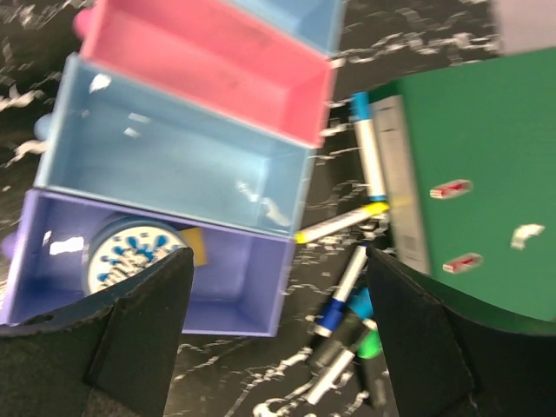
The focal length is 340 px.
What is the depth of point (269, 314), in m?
0.261
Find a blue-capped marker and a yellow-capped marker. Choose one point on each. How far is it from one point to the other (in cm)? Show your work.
Blue-capped marker: at (367, 143), depth ≈ 38.2 cm
Yellow-capped marker: at (363, 213), depth ≈ 38.3 cm
Difference across the image ≈ 7.8 cm
Depth difference = 38.3 - 38.2 = 0.1 cm
Distance = sqrt(difference across the image^2 + depth difference^2) = sqrt(7.8^2 + 0.1^2) = 7.8 cm
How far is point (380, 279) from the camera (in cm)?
13.0
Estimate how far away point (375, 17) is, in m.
0.396
